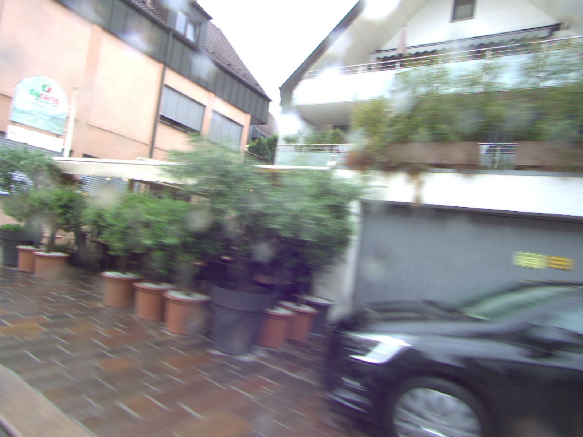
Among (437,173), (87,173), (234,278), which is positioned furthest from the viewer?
(87,173)

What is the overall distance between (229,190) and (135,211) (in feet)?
5.84

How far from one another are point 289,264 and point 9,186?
607 cm

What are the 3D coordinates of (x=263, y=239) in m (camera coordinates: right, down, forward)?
(-0.36, 0.26, 4.59)

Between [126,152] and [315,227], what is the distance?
1176cm

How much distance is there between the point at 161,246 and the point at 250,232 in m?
1.19

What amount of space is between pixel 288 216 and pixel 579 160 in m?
4.10

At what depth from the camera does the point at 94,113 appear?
12.2 metres

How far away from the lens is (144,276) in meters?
8.49

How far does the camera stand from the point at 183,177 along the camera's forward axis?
11.1 ft

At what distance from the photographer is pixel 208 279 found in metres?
6.88

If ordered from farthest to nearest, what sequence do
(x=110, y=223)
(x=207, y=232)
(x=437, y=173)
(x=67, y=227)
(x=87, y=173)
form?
(x=67, y=227), (x=87, y=173), (x=437, y=173), (x=110, y=223), (x=207, y=232)

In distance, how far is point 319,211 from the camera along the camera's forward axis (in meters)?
3.97

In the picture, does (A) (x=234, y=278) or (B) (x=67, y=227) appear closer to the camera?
(A) (x=234, y=278)

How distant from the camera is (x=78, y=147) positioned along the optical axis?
1179cm

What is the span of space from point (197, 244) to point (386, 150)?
3.51 metres

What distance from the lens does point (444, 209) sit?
5745 mm

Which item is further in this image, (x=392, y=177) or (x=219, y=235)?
(x=392, y=177)

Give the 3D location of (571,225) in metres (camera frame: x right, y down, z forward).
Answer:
(3.72, 0.09, 4.94)

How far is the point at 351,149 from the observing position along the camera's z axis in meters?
6.37

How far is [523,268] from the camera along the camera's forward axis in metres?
5.14

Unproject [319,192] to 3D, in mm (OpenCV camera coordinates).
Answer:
(310, -283, 4083)

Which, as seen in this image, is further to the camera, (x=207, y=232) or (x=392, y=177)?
(x=392, y=177)
